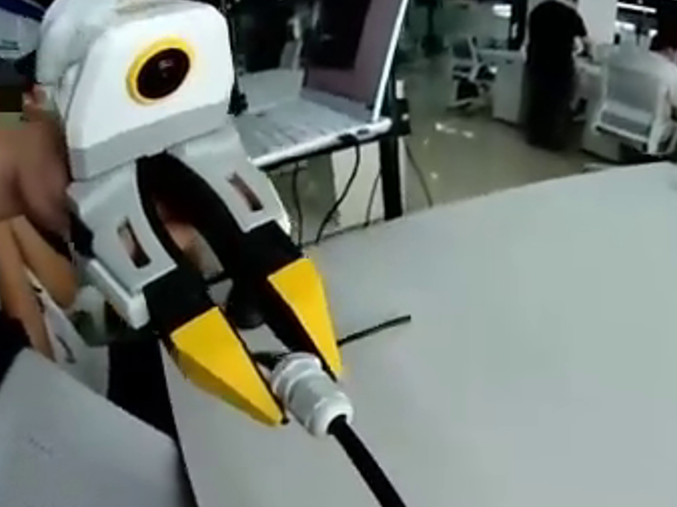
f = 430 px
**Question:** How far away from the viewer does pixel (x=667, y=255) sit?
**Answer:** Maybe 484 mm.

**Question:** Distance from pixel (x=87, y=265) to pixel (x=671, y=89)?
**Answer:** Approximately 3000 mm.

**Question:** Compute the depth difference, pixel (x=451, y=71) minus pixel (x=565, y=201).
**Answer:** By about 3503 mm.

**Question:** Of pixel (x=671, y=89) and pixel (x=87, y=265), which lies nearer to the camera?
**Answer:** Should be pixel (x=87, y=265).

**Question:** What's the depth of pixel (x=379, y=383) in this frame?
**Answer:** I'd estimate 357 mm.

